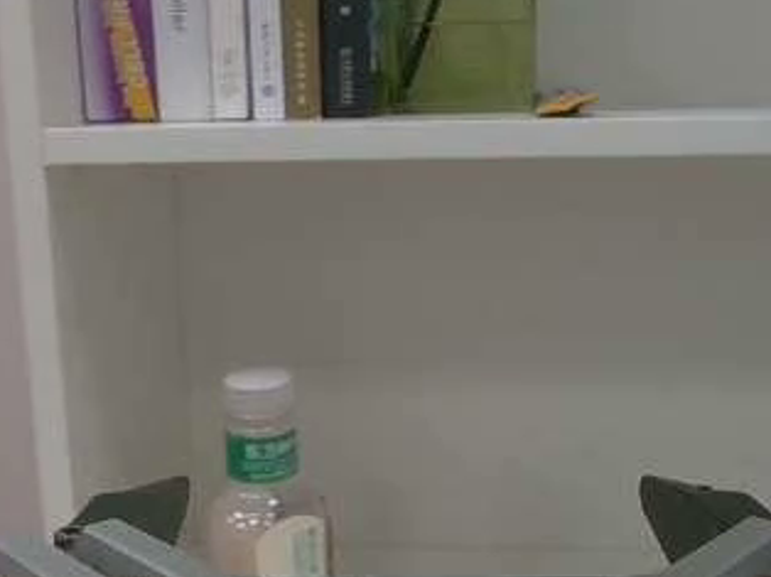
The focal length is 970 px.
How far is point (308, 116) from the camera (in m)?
0.522
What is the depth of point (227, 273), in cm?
73.6
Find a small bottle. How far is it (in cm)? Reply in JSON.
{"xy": [268, 529], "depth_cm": 53.1}
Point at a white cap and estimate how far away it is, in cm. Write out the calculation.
Pixel: (256, 394)
Opposite edges: (224, 394), (293, 394)
Span in pixels = 293 - 224 = 69 px
Real span ≈ 3.8 cm
Distance = focal length · real span / span in pixels = 970 · 3.8 / 69 = 53.4 cm
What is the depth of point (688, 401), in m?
0.728
